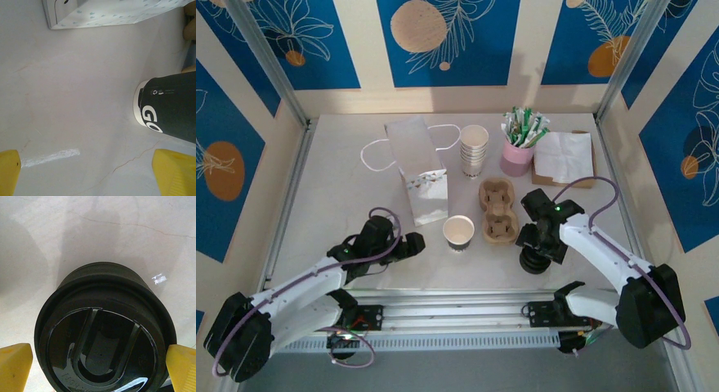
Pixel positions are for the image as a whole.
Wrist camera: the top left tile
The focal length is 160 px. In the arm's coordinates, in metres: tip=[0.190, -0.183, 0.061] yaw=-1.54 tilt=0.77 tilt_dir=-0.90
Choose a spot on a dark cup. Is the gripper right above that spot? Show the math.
Dark cup: at (185, 110)
Where the gripper would land: (50, 139)
Offset right in the image ≈ 0.098 m
Offset up in the image ≈ 0.022 m
Image right, in the arm's axes = (cos(yaw), sin(yaw)) = (cos(-1.54), sin(-1.54)) = (0.031, -1.000)
Image up, in the arm's axes = (-sin(yaw), cos(yaw)) = (1.000, 0.031)
Move = offset right × image right + offset up × image up = 0.098 × (0.031, -1.000) + 0.022 × (1.000, 0.031) = (0.025, -0.097) m
New position = tip + move = (0.190, -0.183) + (0.025, -0.097) = (0.215, -0.280) m
Length of the move = √(0.025² + (-0.097)²) = 0.100 m
Lined up (within 0.02 m)? 0.100 ≥ 0.02, so no
